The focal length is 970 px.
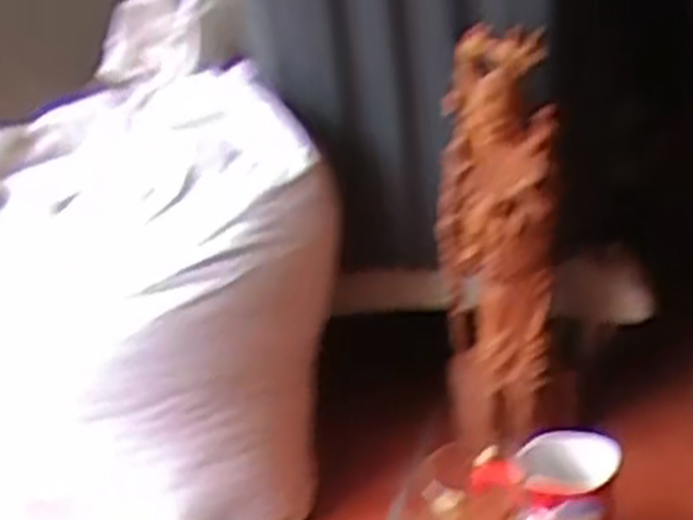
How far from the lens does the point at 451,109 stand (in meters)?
0.872

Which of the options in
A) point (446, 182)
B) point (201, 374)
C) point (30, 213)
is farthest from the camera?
point (30, 213)

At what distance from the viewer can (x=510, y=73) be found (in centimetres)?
81.0

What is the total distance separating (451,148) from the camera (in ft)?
2.875

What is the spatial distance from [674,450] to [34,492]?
556 millimetres

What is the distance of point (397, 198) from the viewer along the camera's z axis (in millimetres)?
1086

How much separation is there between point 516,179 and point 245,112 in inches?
10.14

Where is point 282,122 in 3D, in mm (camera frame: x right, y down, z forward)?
(-56, -121, 883)

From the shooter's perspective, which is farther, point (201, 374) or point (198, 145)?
point (198, 145)

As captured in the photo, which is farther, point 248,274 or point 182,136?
point 182,136

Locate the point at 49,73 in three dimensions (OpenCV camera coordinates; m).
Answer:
(-0.403, -0.250, 1.382)

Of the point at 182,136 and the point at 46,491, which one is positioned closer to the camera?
the point at 46,491

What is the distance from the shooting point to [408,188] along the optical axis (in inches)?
41.68

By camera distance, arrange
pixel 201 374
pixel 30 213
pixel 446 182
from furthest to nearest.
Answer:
pixel 30 213 > pixel 446 182 > pixel 201 374

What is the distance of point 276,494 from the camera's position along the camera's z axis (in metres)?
0.818

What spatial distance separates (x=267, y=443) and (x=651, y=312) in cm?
40.7

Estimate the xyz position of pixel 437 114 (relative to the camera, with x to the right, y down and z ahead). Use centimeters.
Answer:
(8.3, -13.0, 89.2)

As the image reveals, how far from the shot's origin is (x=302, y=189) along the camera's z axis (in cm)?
85.0

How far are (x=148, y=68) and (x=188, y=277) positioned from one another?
35.0cm

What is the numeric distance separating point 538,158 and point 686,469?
30.8cm

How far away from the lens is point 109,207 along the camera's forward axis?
916 millimetres

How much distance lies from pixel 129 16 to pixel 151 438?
504mm

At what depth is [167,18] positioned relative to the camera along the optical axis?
1055 millimetres
